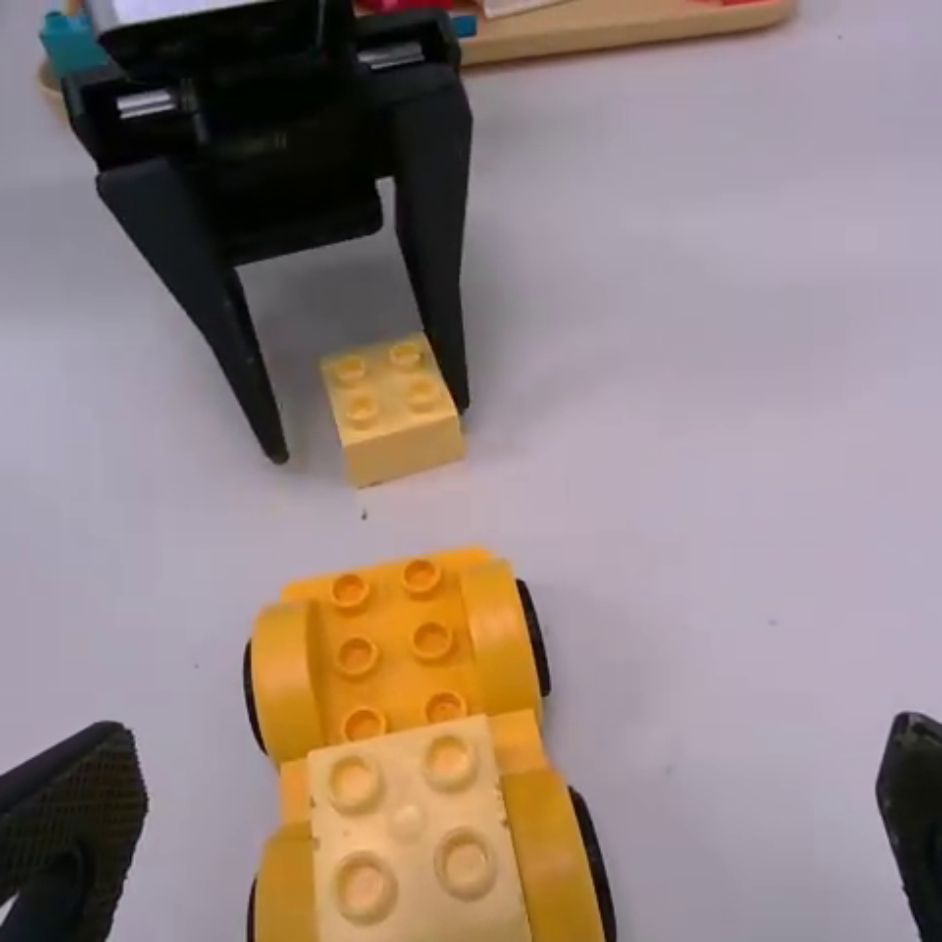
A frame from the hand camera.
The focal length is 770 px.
how far to strafe and how far to raise or lower to aim at the pale yellow block located at (x=415, y=862)
[a] 15 mm left; 34 mm up
[b] 15 mm left; 34 mm down

[b]

Measured only along the gripper's pointing direction, how far away from the fingertips is the pale yellow block located at (x=415, y=862)?
[a] 50 mm
[b] 12 mm
[c] 24 mm
[d] 103 mm

[b]

